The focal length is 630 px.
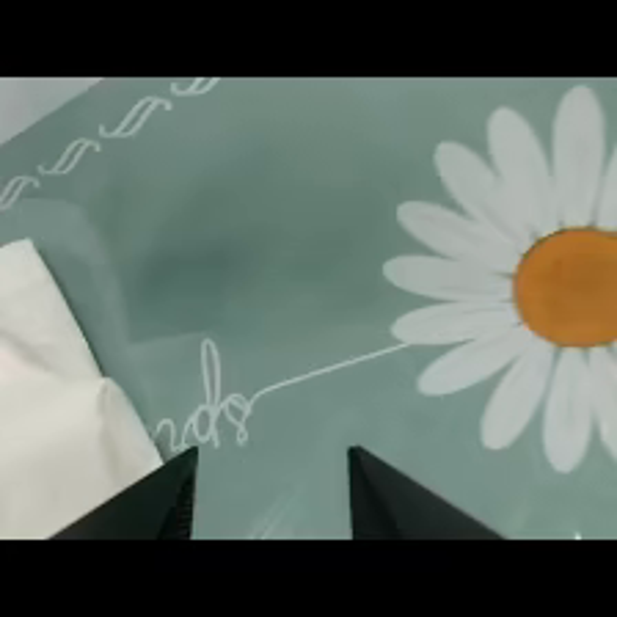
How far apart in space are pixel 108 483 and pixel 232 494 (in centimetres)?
5.7

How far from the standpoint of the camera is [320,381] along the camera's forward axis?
0.796ft

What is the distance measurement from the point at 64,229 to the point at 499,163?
175 mm

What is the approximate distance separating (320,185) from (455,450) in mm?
107

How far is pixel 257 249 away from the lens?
0.784 feet

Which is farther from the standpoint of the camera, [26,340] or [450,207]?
[26,340]

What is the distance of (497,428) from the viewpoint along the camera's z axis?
22.1 cm

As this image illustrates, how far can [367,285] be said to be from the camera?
0.226 metres

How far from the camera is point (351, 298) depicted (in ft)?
0.752

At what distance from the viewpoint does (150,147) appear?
24.6 cm

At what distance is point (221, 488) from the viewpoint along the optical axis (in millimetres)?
273

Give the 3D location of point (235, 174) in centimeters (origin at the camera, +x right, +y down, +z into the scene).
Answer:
(-1.2, -6.3, 23.6)

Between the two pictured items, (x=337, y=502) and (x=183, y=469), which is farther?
(x=337, y=502)

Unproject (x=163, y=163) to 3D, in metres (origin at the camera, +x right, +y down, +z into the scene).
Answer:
(-0.040, -0.069, 0.245)

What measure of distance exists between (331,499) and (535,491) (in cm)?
7.6

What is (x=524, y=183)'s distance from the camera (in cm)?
19.7

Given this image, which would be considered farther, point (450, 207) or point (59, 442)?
point (59, 442)

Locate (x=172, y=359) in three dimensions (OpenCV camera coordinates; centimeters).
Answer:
(-4.0, 0.7, 26.6)

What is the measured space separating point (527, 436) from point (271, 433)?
0.096 m

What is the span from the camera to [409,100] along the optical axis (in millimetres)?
207

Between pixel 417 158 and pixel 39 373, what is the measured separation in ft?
0.612
